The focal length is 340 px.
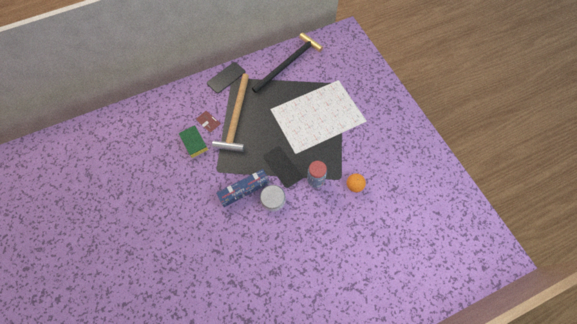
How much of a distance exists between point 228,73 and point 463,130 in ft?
4.562

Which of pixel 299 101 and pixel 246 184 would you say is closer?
pixel 246 184

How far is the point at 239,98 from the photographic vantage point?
1.269m

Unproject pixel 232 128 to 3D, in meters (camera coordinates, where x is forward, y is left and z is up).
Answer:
(1.219, 0.202, 0.122)

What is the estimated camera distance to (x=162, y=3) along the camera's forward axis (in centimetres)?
119.7

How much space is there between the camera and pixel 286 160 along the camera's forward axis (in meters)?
1.183

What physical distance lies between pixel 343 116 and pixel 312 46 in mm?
341

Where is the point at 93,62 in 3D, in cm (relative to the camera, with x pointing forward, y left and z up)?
(128.0, 74.4, 37.9)

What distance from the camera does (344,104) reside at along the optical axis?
4.204 ft

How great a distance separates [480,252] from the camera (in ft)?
3.468

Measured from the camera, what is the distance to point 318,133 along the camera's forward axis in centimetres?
123.3

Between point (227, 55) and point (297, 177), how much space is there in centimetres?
74.1

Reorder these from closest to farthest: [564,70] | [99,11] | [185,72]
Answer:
[99,11], [185,72], [564,70]

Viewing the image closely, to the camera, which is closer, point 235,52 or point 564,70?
point 235,52

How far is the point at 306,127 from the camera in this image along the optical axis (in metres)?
1.243

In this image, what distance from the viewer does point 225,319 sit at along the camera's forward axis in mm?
991

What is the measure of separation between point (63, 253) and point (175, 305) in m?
0.410

